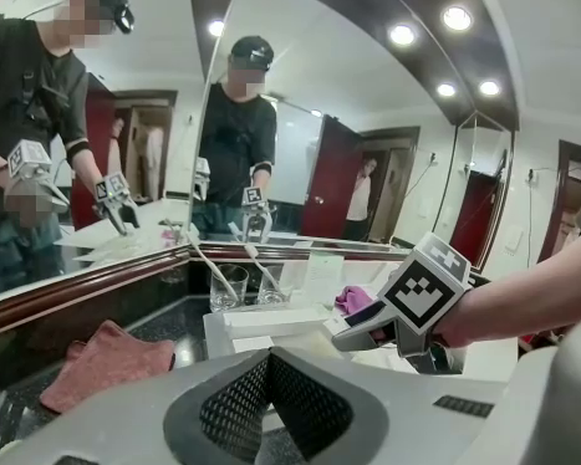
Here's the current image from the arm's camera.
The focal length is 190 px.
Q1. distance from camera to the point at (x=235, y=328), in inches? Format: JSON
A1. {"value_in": 9.8}

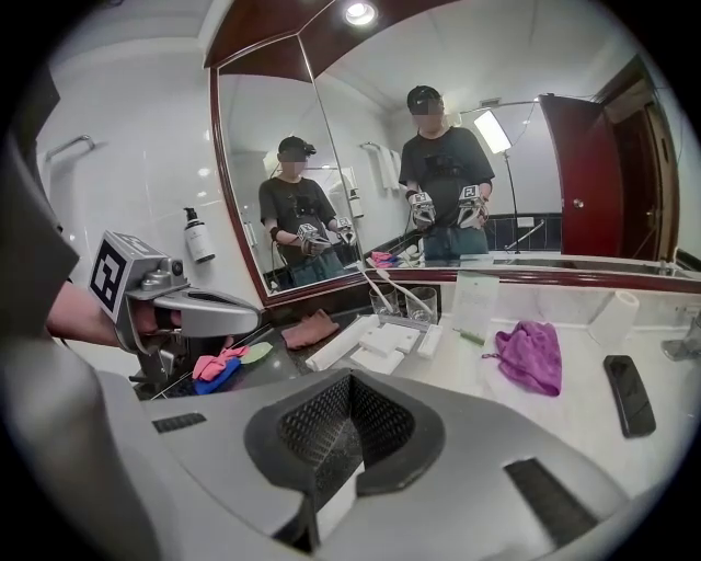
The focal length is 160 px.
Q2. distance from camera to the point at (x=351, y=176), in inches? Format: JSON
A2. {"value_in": 35.7}

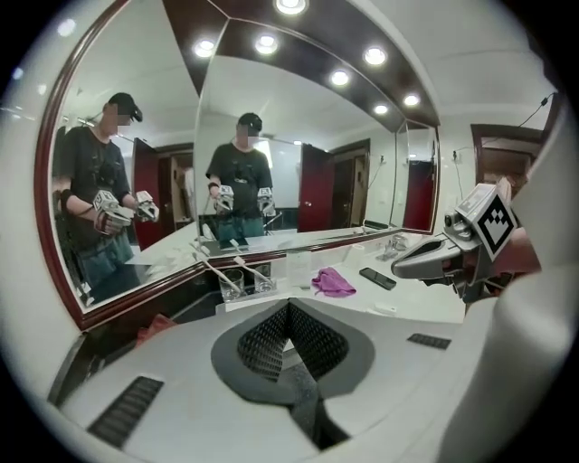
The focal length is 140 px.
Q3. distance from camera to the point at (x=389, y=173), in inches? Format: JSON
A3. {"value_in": 50.2}

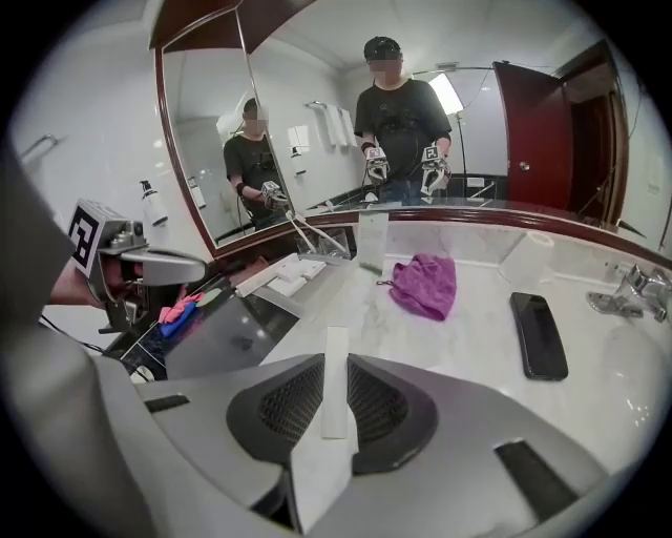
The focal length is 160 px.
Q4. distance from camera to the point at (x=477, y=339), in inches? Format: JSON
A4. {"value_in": 7.2}

